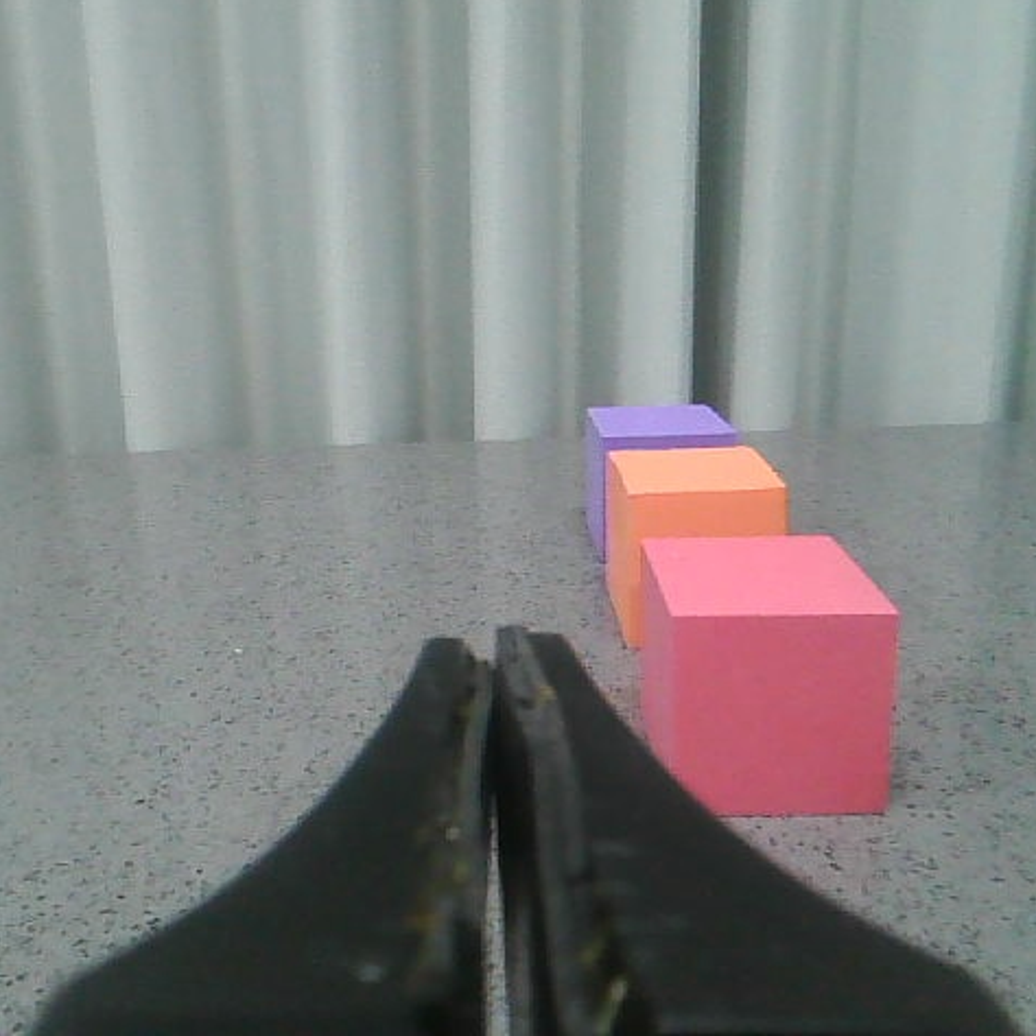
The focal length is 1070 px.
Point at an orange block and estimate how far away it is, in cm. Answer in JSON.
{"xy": [722, 490], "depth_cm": 38.9}
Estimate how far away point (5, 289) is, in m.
0.704
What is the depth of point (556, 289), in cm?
71.8
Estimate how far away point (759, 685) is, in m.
0.291
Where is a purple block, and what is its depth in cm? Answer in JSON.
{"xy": [610, 425], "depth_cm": 49.9}
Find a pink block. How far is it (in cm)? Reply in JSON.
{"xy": [772, 632], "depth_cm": 28.6}
